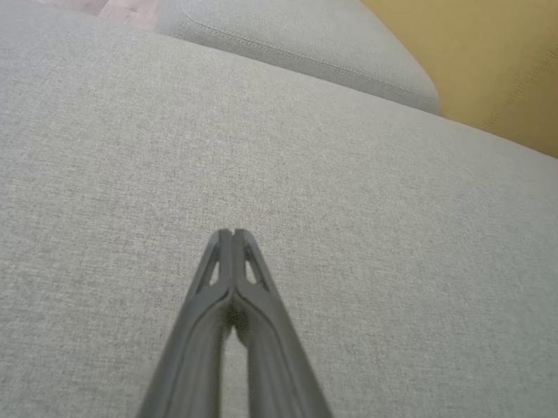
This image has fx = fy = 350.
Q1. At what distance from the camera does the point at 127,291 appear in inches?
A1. 5.9

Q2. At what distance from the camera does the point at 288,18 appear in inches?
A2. 24.7

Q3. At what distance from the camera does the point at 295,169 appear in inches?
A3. 10.1

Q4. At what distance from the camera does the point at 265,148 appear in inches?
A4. 10.3

